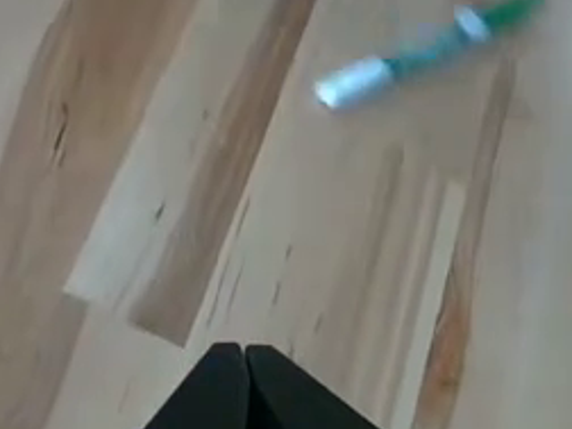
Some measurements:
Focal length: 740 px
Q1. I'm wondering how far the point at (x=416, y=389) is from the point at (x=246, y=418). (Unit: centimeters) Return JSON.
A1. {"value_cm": 20.4}

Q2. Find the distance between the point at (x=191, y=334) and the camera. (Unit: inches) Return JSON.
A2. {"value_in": 9.5}

